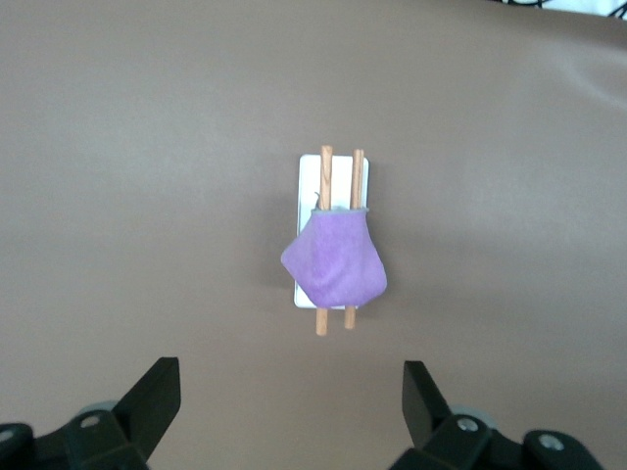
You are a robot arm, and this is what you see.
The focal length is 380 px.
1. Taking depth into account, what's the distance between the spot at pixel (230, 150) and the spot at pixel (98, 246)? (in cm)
Estimated: 26 centimetres.
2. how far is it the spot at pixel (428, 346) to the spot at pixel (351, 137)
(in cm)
I get 36 centimetres.
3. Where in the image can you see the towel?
(335, 260)
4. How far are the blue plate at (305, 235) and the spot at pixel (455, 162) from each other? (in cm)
I don't see a blue plate.
